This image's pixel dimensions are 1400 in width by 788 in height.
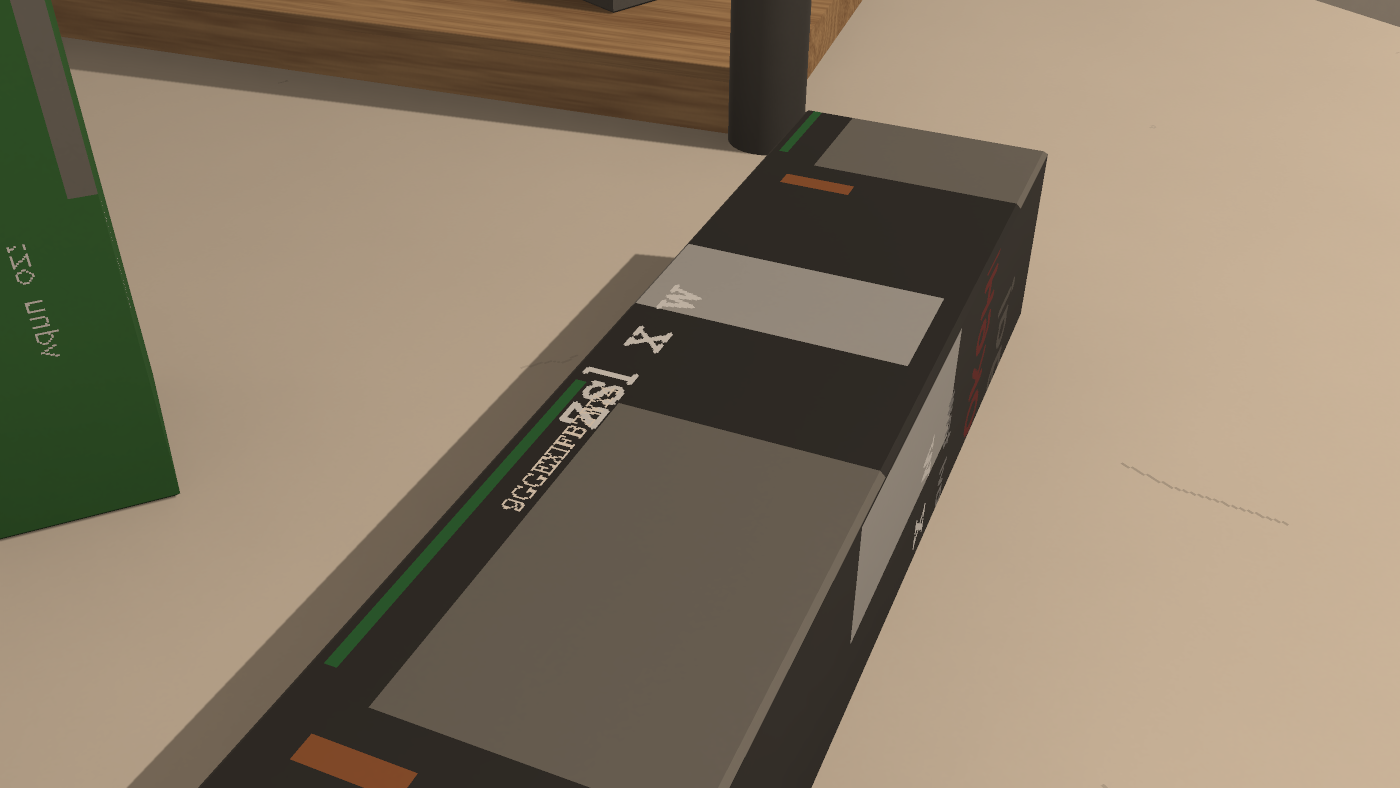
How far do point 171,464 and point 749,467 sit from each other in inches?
4.11

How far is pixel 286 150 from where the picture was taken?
33.6cm

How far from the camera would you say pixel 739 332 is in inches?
7.90

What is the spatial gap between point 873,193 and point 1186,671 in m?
0.095

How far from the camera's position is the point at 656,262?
0.956 feet

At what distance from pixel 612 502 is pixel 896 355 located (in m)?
0.052

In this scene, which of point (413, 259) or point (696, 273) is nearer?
point (696, 273)

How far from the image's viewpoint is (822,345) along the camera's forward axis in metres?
0.198

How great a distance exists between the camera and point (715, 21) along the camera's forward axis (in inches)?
14.71

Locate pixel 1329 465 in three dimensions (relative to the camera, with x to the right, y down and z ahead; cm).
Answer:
(11.0, 1.2, 23.5)

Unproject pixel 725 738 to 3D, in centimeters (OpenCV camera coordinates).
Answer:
(0.3, 3.5, 13.8)

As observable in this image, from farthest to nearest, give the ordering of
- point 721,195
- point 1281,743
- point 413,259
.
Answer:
1. point 721,195
2. point 413,259
3. point 1281,743

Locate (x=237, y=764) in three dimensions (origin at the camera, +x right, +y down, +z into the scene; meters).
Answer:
(-0.046, 0.037, 0.135)

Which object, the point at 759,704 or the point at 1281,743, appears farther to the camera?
the point at 1281,743

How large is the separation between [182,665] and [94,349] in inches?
1.98

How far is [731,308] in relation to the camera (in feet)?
0.676

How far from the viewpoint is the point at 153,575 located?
210 millimetres

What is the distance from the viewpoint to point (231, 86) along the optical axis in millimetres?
369

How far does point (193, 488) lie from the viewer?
22.8 cm

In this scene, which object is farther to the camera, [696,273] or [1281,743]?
[696,273]

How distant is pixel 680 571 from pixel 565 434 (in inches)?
1.21

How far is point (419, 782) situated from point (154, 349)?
0.158m

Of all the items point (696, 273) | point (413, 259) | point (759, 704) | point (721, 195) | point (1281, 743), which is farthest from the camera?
point (721, 195)
